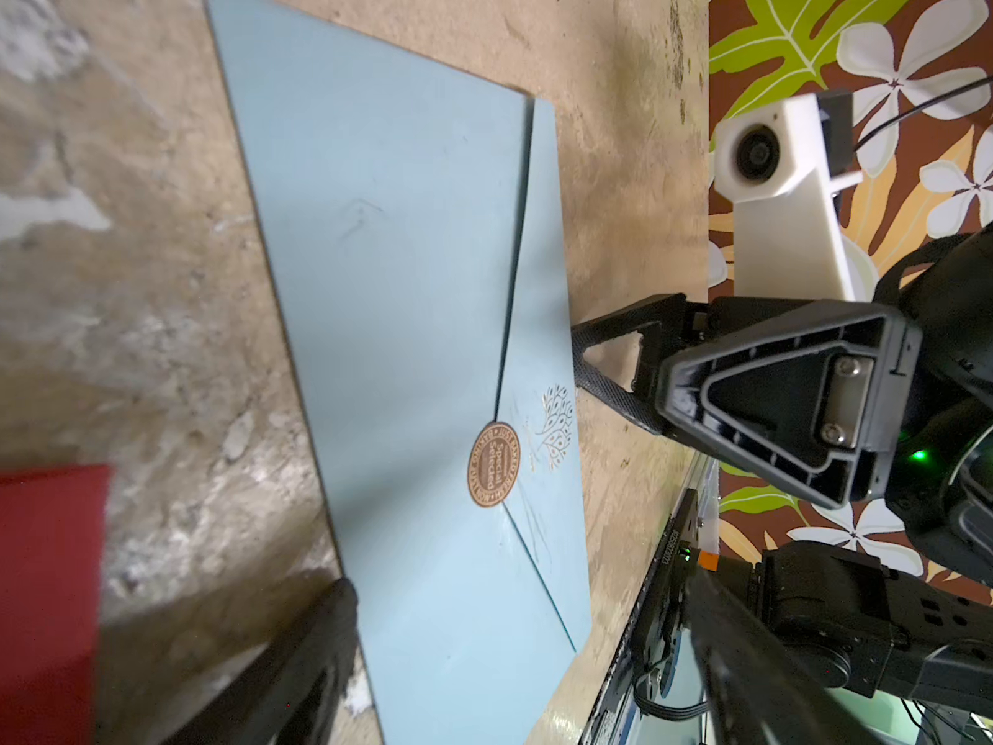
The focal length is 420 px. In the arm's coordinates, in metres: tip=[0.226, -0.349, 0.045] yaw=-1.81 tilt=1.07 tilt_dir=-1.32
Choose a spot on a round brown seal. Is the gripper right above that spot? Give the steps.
Round brown seal: at (493, 464)
Spot straight below the gripper: (413, 558)
Error right in the image ~ 0.035 m
Error up in the image ~ 0.017 m
Image right, in the arm's axes = (cos(yaw), sin(yaw)) = (cos(-1.81), sin(-1.81)) = (-0.237, -0.972)
Image up, in the arm's axes = (-sin(yaw), cos(yaw)) = (0.972, -0.237)
Move = error right * image right + error up * image up = 0.035 * (-0.237, -0.972) + 0.017 * (0.972, -0.237) = (0.008, -0.038) m
Target = tip + move = (0.226, -0.349) + (0.008, -0.038) = (0.234, -0.387) m
Length of the move = sqrt(0.008**2 + (-0.038)**2) = 0.039 m
Lined up (within 0.02 m)? 0.039 >= 0.02, so no
